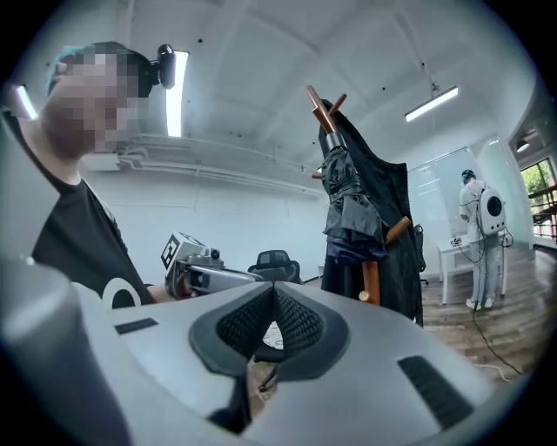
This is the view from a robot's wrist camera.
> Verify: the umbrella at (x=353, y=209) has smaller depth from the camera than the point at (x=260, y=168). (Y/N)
Y
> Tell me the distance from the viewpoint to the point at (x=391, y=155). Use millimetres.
2522 millimetres
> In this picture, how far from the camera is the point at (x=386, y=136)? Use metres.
2.423 metres
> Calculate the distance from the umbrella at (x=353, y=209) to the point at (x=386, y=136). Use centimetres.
404.5 centimetres
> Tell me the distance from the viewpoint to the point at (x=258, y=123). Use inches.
99.0 inches
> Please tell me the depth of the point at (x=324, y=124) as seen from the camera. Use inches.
10.7 inches
